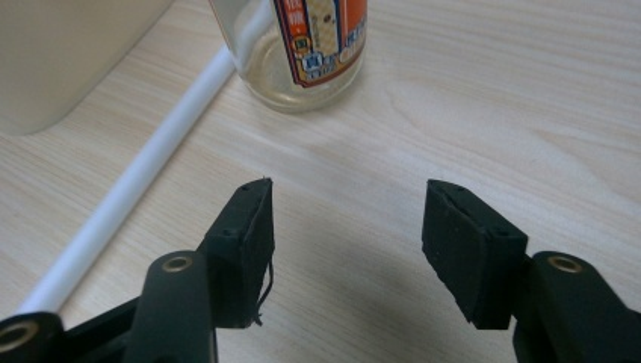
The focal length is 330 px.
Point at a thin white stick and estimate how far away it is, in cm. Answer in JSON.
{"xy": [52, 291], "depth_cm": 12.9}
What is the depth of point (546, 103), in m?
0.15
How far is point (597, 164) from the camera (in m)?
0.13
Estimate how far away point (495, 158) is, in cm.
14.0
